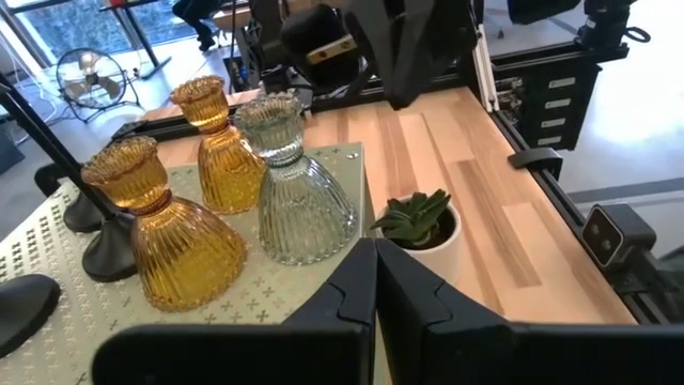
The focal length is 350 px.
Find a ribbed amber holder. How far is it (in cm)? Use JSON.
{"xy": [188, 249], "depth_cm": 20.5}
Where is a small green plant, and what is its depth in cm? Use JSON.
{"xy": [409, 225], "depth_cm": 31.7}
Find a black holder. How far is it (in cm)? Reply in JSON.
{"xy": [29, 293], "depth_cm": 23.5}
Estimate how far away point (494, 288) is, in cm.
34.2
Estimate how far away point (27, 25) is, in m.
4.275
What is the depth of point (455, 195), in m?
0.454
